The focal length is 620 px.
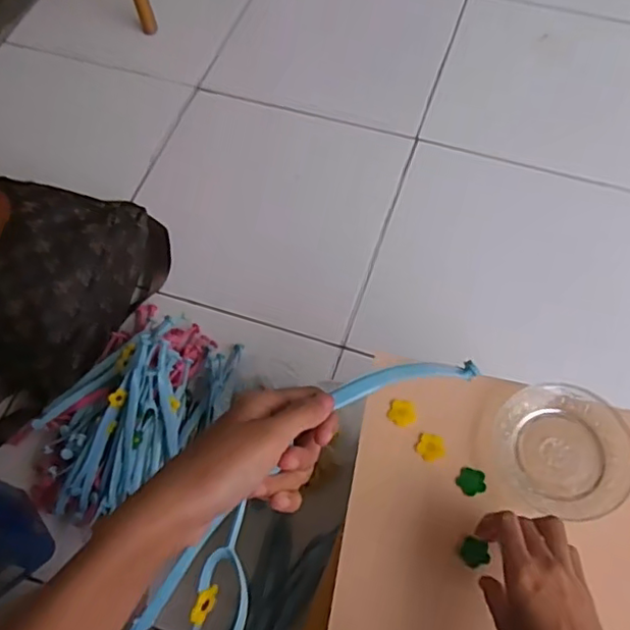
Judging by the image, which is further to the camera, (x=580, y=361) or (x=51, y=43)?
(x=51, y=43)

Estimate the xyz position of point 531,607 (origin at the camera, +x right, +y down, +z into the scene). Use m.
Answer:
(0.140, 0.188, 0.400)

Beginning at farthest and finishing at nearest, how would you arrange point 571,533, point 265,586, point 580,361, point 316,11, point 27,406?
1. point 316,11
2. point 580,361
3. point 27,406
4. point 265,586
5. point 571,533

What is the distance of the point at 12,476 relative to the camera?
775mm

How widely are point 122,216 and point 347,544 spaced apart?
0.509 metres

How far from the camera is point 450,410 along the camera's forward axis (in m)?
0.553

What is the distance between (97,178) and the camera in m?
1.324

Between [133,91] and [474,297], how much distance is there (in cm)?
86.8

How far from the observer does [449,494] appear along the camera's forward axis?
520 millimetres

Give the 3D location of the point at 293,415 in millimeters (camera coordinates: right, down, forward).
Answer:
(-12, 54, 333)

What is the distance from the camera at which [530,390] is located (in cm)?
53.8

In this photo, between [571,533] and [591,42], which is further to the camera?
[591,42]

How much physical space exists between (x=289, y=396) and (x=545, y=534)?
0.237 meters

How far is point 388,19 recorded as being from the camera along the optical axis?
1270 mm

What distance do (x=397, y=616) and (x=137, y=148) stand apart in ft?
3.803

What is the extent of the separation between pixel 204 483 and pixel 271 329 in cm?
55.2

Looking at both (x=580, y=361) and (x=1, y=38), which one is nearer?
(x=580, y=361)

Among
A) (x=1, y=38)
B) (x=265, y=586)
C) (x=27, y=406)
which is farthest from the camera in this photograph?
(x=1, y=38)

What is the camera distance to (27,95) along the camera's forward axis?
1.172 meters

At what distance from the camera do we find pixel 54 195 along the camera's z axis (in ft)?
2.550

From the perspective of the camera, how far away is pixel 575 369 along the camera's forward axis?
2.888 feet

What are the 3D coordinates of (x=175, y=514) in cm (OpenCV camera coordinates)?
(-6.6, 9.4, 29.4)

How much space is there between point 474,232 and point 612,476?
1.718 feet
